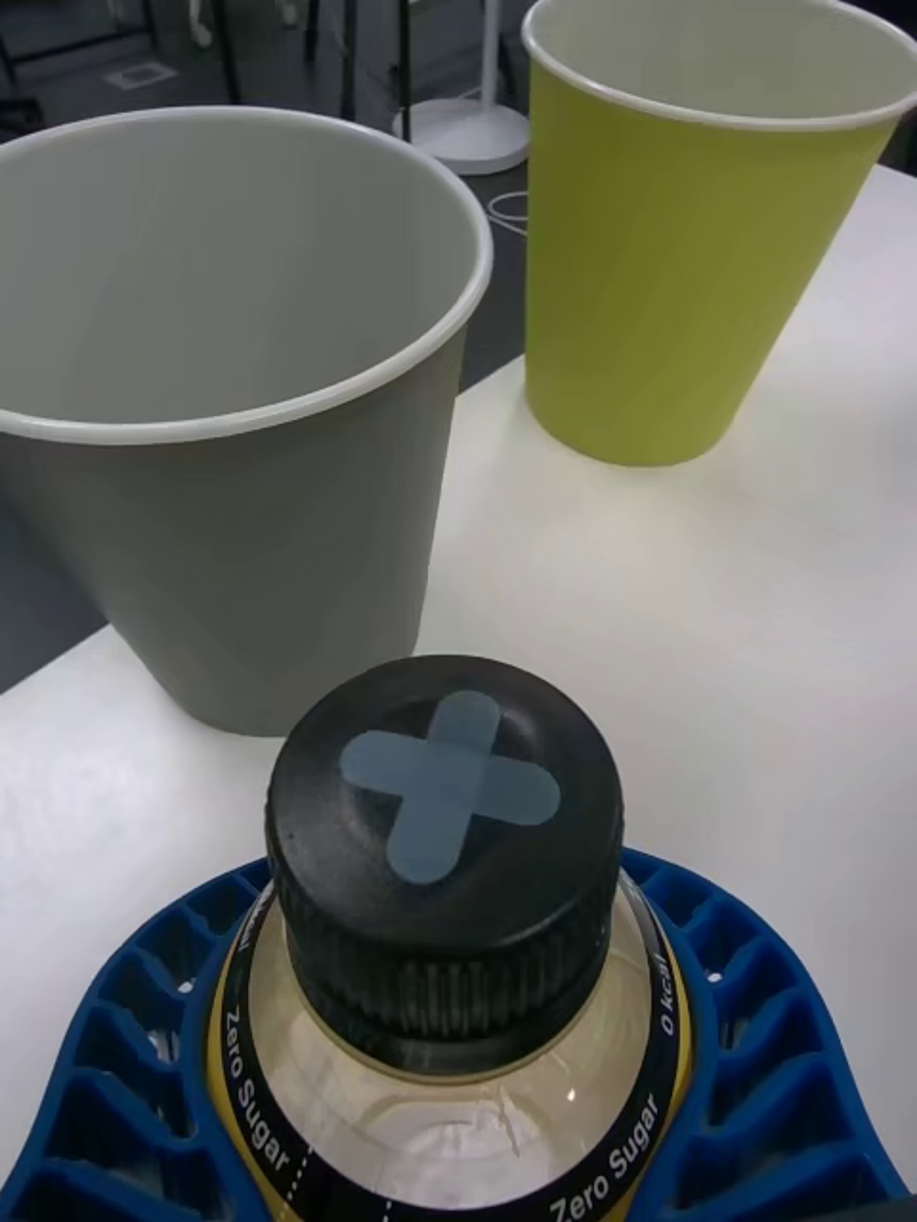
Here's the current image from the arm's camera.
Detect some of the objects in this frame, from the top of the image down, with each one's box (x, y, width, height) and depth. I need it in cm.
green paper cup: [523, 0, 394, 464]; 34.6 cm
white round stand base: [411, 97, 118, 79]; 240.7 cm
gray paper cup: [0, 107, 491, 628]; 39.0 cm

